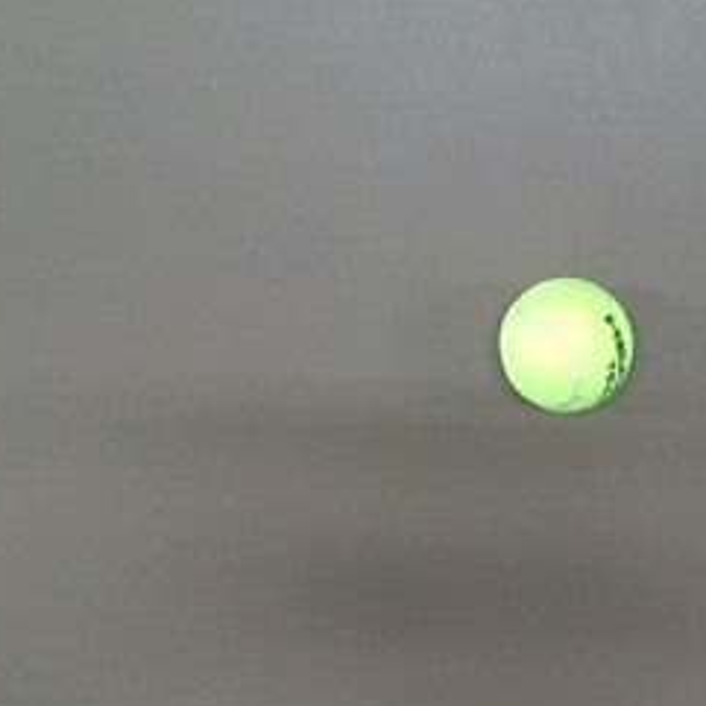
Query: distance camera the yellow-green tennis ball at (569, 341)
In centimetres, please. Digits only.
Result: 54.5
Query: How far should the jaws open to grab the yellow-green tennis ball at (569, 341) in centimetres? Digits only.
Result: 6.6
